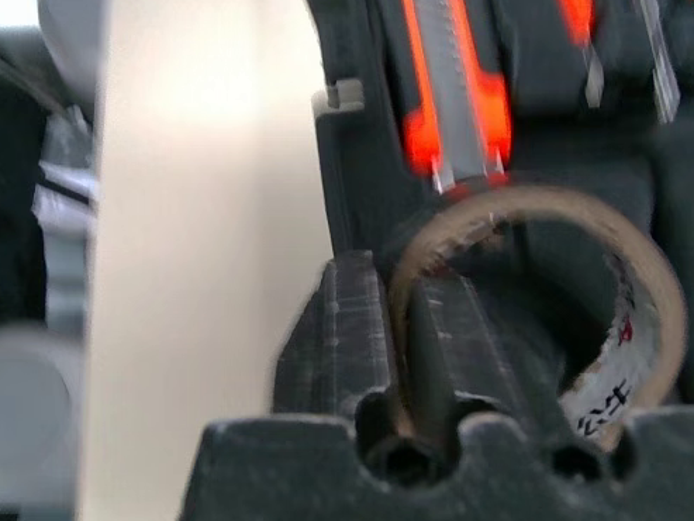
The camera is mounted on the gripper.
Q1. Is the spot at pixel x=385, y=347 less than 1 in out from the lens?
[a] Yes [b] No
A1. b

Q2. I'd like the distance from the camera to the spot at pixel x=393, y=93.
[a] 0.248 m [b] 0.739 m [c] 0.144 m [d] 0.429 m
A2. c

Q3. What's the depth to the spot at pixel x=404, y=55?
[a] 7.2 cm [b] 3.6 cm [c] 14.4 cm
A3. c

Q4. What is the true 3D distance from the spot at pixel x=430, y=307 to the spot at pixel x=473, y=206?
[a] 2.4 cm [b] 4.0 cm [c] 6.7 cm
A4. b

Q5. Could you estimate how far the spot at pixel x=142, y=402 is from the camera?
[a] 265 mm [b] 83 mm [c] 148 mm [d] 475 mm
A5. c

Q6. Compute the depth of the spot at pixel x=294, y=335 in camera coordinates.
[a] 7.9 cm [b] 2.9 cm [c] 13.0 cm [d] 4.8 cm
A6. a

